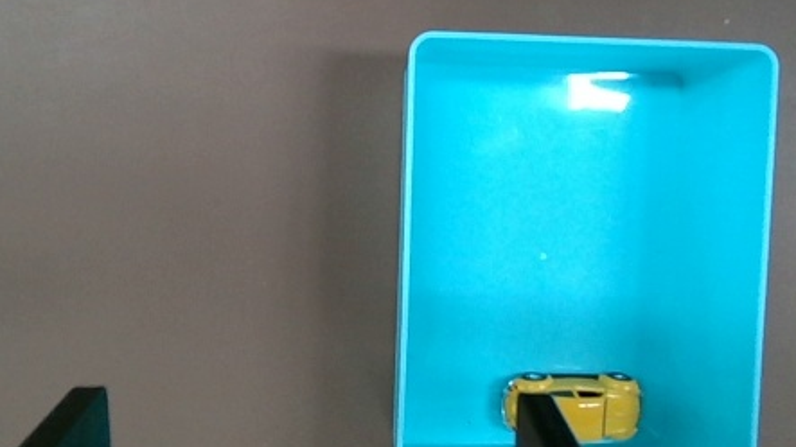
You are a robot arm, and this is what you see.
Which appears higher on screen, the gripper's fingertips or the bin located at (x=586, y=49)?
the bin located at (x=586, y=49)
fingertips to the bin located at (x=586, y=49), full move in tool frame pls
right 16.0 centimetres, up 9.5 centimetres, forward 30.3 centimetres
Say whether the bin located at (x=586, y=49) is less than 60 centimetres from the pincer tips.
yep
